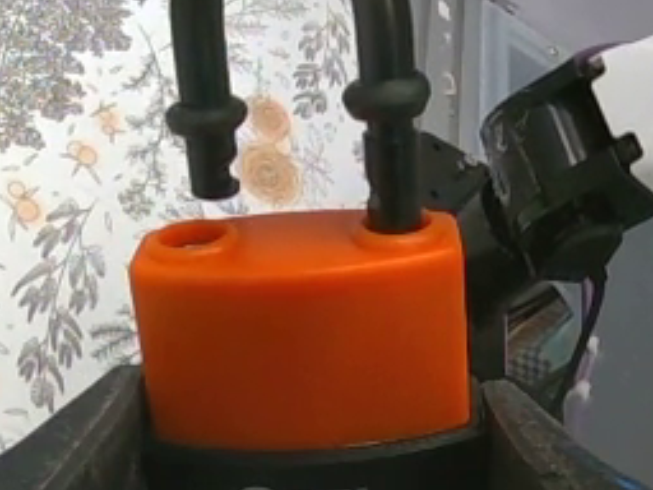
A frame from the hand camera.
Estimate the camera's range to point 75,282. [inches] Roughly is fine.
The z-distance from the camera to point 75,282 is 17 inches.
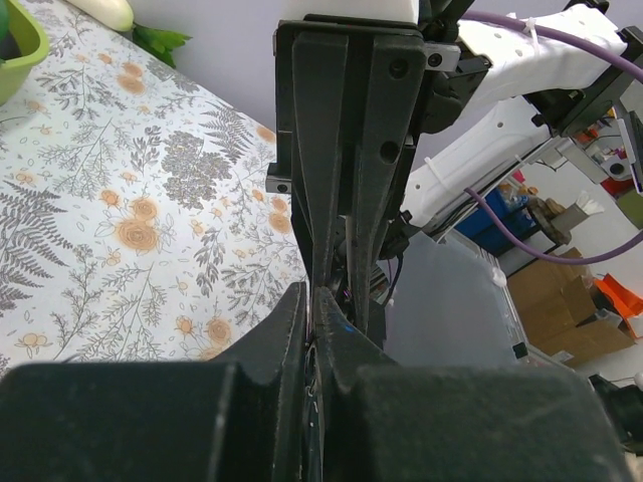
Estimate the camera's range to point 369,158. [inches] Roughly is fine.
The z-distance from the camera to point 369,158 is 7 inches.
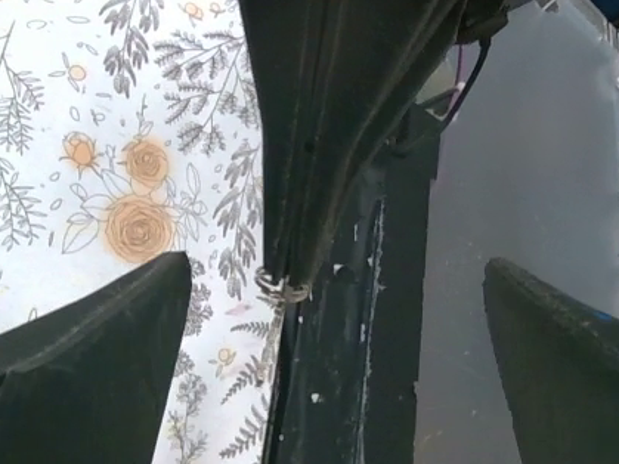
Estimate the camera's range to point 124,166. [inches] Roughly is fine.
The z-distance from the camera to point 124,166 is 14 inches.
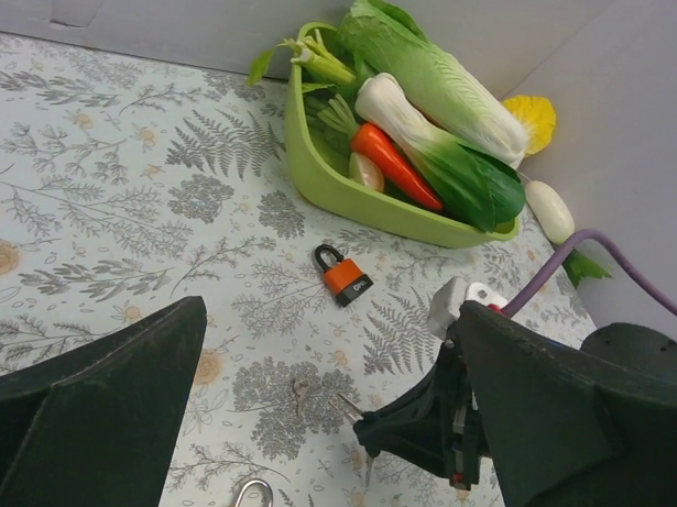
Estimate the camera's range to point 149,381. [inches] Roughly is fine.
The z-distance from the camera to point 149,381 is 4 inches.
